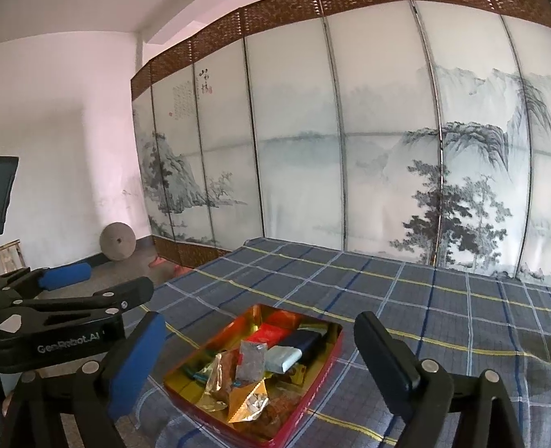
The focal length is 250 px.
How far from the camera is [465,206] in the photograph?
2.874ft

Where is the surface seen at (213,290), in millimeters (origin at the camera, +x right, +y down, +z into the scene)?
(-155, 166, 607)

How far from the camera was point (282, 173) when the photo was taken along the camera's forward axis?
4.521 ft

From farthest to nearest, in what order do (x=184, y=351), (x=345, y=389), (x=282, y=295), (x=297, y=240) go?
(x=297, y=240) → (x=282, y=295) → (x=184, y=351) → (x=345, y=389)

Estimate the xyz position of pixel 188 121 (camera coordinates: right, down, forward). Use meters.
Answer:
(-0.613, -0.754, 1.642)

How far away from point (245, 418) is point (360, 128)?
1.187m

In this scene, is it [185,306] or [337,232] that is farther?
[337,232]

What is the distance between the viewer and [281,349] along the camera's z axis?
13.35 inches

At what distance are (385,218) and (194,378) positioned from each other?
107.8 cm

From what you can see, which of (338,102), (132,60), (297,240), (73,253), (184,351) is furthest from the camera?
(132,60)

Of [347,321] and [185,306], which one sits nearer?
[347,321]

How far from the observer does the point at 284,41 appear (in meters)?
1.139

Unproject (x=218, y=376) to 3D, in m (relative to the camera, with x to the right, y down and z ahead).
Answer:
(-0.075, 0.205, 0.288)

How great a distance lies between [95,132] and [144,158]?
3.522 feet

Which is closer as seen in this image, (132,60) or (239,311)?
(239,311)

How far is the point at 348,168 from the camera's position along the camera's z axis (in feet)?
3.895

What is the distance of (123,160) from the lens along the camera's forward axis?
8.655ft

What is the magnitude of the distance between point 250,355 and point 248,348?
0.012 metres

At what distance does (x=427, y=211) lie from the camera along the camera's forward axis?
986 mm

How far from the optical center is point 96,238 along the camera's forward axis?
244.8 centimetres

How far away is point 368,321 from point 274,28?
1.561 meters

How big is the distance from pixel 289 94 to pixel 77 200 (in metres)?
2.554

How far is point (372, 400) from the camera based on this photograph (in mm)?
263
